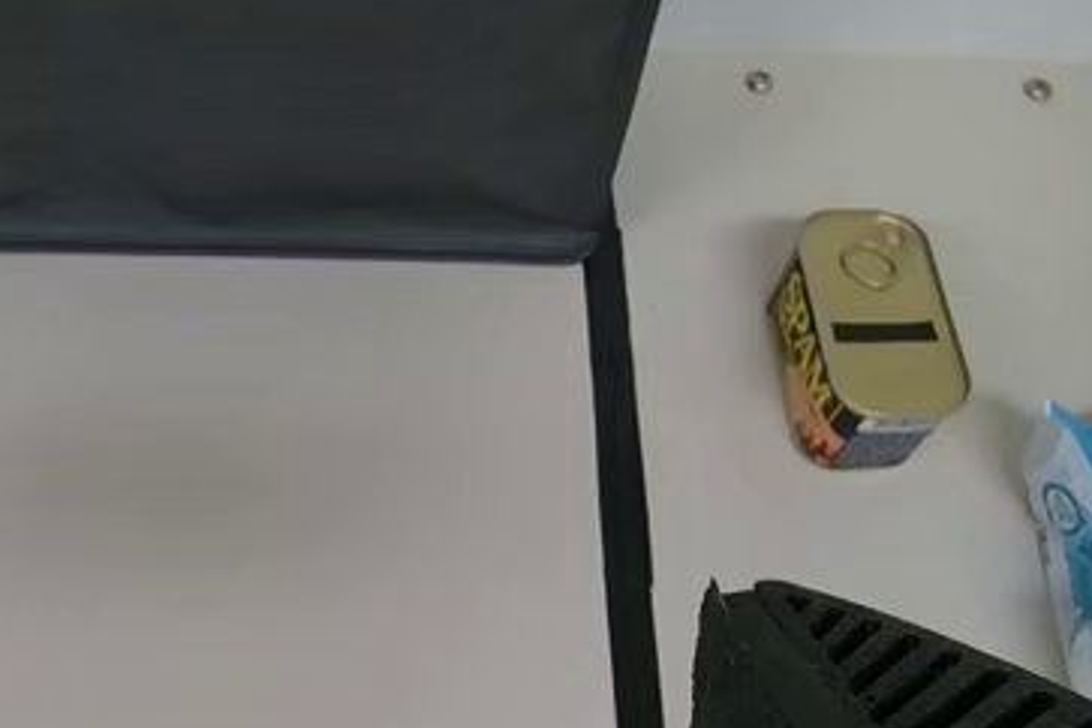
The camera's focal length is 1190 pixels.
<question>If the camera wanted to lean toward the small tin at (864,332), which way would it lean, left or right?
(1) right (2) left</question>
<answer>1</answer>
<question>If the small tin at (864,332) were pushed a little toward the right edge of the frame, would it get farther from the centre?
(1) yes (2) no</question>
<answer>1</answer>
<question>Of the two sideways gaps around the dark bag at (142,34), is the gap to the left border the larger one?
(1) no (2) yes</question>
<answer>1</answer>
